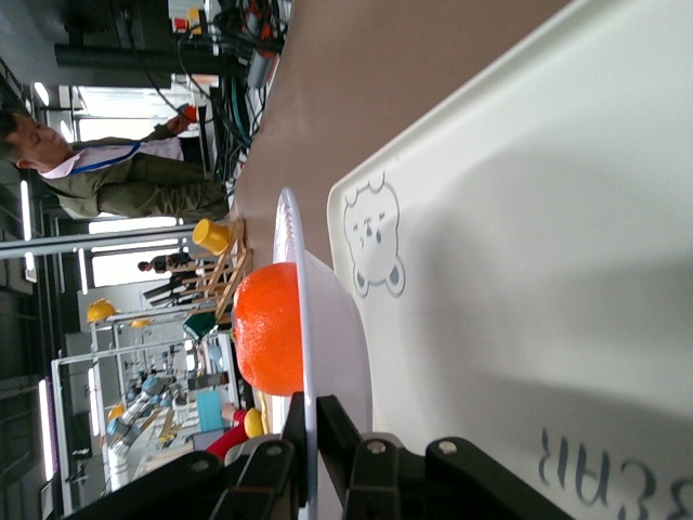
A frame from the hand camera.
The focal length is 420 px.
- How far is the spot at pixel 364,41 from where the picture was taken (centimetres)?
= 34.6
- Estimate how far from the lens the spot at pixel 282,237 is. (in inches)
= 10.4
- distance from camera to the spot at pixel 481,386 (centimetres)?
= 25.2
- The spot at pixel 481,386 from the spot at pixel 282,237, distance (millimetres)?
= 152
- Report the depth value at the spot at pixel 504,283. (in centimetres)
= 22.5
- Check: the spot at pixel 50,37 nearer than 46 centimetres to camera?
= No.
